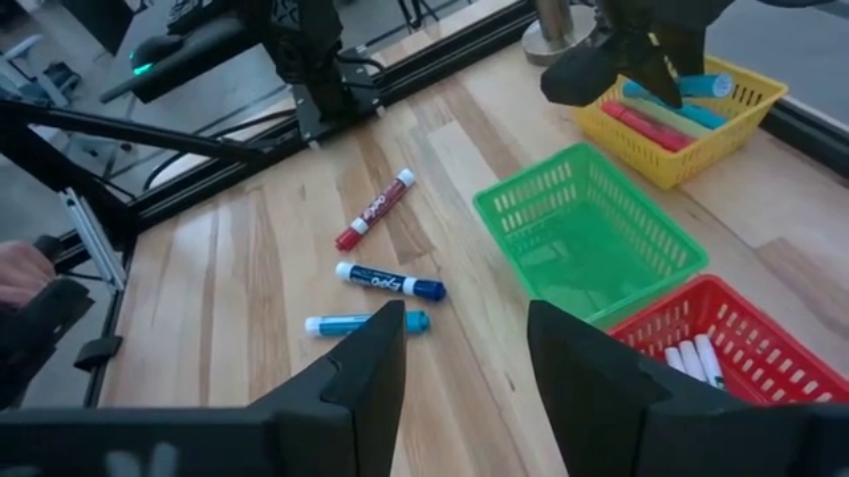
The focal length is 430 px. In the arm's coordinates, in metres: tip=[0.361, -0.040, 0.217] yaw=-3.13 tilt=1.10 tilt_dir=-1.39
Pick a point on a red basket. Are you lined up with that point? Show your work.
Red basket: at (743, 347)
Spot straight below the gripper: below the picture
Error right in the picture ≈ 0.130 m
Error up in the picture ≈ 0.064 m
Picture right, in the arm's axes = (cos(yaw), sin(yaw)) = (cos(-3.13), sin(-3.13)) = (-1.000, -0.012)
Picture up, in the arm's axes = (-sin(yaw), cos(yaw)) = (0.012, -1.000)
Move = error right · picture right + error up · picture up = 0.130 · (-1.000, -0.012) + 0.064 · (0.012, -1.000) = (-0.129, -0.066) m
Target = tip + move = (0.361, -0.040) + (-0.129, -0.066) = (0.232, -0.106) m
Distance to move = √((-0.129)² + (-0.066)²) = 0.145 m
Lined up (within 0.02 m)? 0.145 ≥ 0.02, so no
